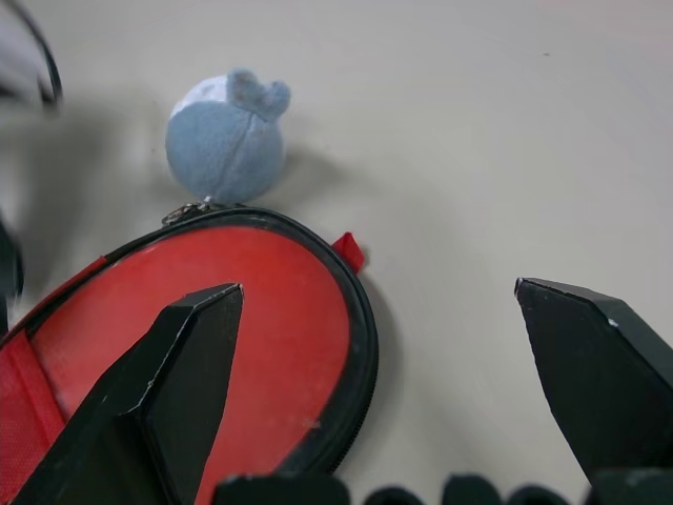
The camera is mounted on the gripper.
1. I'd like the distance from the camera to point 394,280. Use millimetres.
Around 242 mm.
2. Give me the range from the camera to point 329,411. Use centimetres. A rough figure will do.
Around 19 cm.
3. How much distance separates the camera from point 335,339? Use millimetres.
Around 205 mm.
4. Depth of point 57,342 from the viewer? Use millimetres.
Around 219 mm.
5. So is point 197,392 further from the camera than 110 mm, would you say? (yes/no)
No.
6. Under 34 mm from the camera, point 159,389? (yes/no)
No.
